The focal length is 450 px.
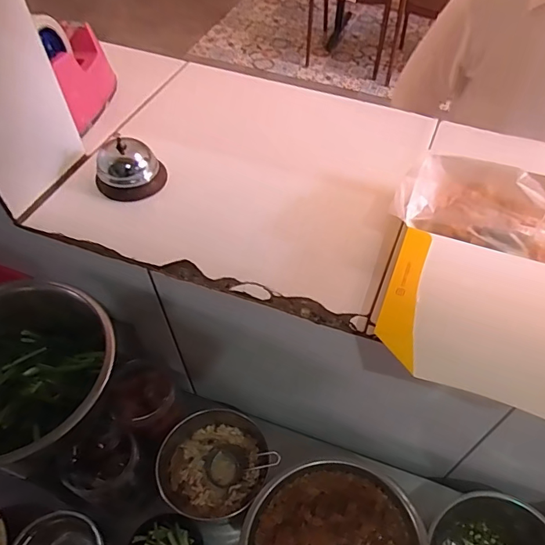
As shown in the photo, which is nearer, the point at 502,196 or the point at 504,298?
the point at 504,298

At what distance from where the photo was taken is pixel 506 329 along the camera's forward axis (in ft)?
1.27

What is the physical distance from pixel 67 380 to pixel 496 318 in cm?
47.5

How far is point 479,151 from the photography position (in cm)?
61.5

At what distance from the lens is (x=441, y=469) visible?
1.954 ft

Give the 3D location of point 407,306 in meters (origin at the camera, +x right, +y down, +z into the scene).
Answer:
(0.121, 0.032, 0.396)

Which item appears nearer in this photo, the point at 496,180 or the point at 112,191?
the point at 496,180

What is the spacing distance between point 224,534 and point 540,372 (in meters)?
0.45

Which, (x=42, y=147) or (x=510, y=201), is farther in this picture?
(x=42, y=147)

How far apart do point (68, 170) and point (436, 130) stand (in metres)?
0.49

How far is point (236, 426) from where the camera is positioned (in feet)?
2.05

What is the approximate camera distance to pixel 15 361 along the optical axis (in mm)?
556

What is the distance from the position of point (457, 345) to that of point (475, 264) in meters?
0.09

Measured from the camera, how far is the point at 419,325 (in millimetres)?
386

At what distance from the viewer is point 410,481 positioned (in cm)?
61.2

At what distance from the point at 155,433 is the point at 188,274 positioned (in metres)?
0.23

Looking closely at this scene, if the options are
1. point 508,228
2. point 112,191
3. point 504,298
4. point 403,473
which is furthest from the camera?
point 403,473

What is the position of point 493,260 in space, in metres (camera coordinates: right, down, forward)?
(0.213, -0.009, 0.428)

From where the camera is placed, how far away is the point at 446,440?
59.9 cm

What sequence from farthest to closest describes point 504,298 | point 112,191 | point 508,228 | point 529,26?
point 529,26, point 112,191, point 508,228, point 504,298

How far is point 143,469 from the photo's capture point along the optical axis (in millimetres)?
560

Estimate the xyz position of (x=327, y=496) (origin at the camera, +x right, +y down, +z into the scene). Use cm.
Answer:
(6.7, 27.7, 51.8)

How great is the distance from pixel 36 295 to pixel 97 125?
0.26 meters
